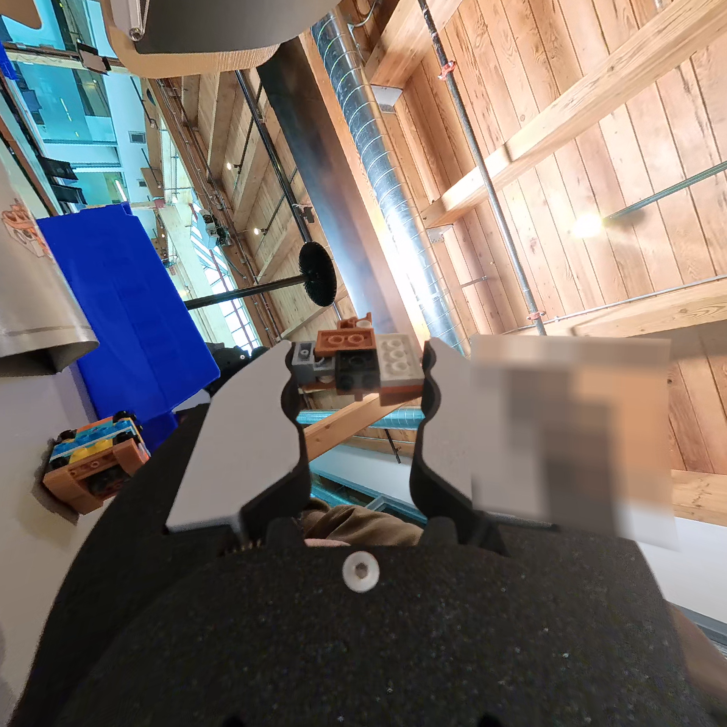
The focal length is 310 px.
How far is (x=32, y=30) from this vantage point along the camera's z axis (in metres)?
4.388

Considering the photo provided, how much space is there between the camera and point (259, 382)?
0.099 meters

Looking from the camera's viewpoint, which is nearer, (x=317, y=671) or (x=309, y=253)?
(x=317, y=671)

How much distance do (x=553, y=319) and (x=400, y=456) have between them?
265.9 centimetres

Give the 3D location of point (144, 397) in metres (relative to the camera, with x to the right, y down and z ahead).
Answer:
(-0.200, 0.031, 0.279)

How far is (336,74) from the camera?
217.3 centimetres

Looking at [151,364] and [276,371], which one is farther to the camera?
[151,364]

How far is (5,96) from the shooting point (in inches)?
135.93

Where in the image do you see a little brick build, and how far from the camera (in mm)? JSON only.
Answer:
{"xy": [356, 363], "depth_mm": 112}

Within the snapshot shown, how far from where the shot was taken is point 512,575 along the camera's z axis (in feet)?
0.161

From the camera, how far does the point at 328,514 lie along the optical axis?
0.462m

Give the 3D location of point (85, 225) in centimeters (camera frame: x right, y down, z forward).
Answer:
(-32.0, -15.8, 35.0)

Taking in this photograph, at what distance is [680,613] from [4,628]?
1.404ft

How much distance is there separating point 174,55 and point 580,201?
8.000 feet

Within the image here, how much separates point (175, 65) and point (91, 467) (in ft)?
1.665

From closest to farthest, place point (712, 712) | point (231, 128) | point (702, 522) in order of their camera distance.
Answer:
point (712, 712) → point (702, 522) → point (231, 128)

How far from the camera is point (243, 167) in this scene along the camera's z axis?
196.62 inches

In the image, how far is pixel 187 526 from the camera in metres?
0.060
